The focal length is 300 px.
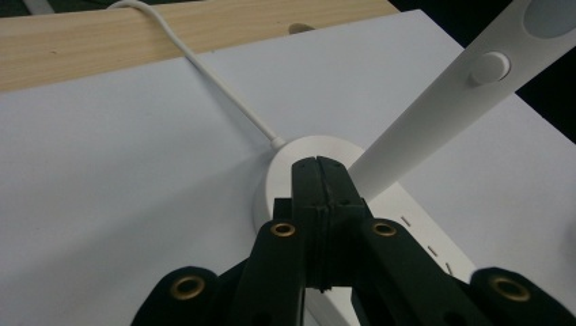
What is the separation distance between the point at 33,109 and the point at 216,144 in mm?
110

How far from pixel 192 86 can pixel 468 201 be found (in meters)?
0.262

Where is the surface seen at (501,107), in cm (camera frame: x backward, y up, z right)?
(-39.1, 7.4, 28.6)

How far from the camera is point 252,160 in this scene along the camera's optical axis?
0.695 feet

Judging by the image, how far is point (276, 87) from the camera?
0.262m

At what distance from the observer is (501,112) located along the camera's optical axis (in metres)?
0.387

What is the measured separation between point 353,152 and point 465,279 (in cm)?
10.6

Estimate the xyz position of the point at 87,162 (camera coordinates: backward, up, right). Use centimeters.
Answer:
(-17.2, 0.1, -11.8)

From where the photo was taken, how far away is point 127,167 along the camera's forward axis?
178mm

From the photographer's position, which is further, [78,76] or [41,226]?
[78,76]

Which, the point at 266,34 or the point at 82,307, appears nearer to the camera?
the point at 82,307

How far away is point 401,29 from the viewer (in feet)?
1.352

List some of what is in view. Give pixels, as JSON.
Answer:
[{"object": "white cord", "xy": [207, 74]}]

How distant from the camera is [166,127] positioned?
0.202 meters

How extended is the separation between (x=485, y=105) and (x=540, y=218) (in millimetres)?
277

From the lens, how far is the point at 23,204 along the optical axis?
0.150 m

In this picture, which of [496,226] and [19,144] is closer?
[19,144]

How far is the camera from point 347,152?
0.205 m
